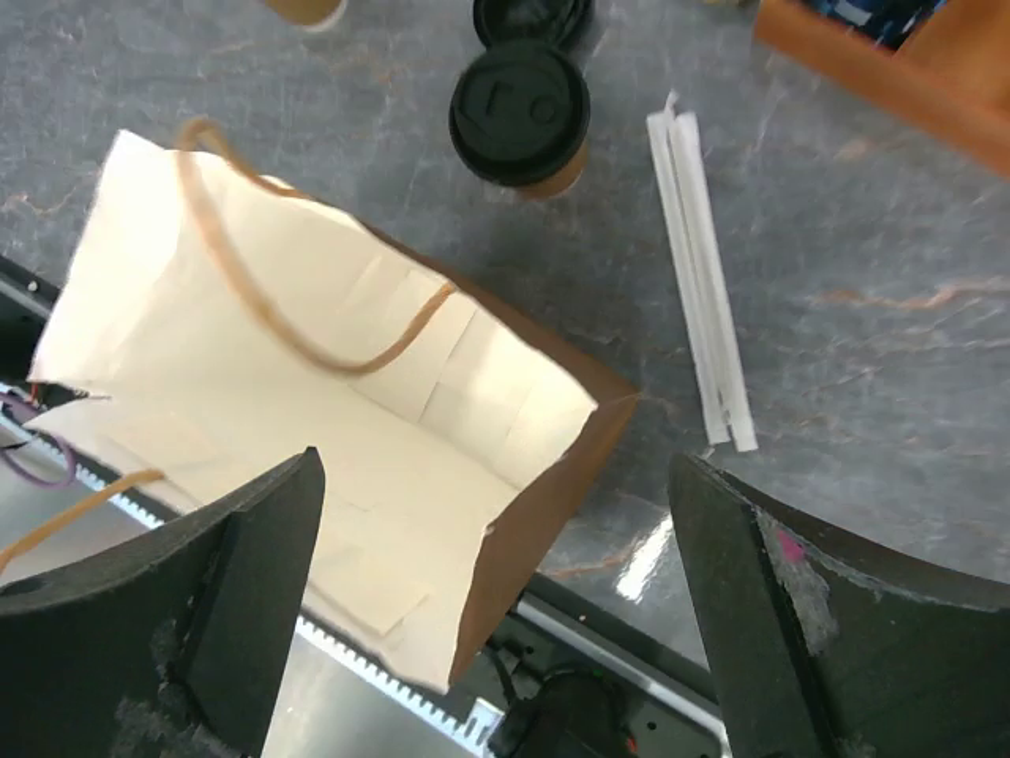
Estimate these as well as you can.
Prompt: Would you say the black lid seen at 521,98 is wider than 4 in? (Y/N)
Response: N

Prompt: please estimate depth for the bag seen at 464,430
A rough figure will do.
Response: around 19 in

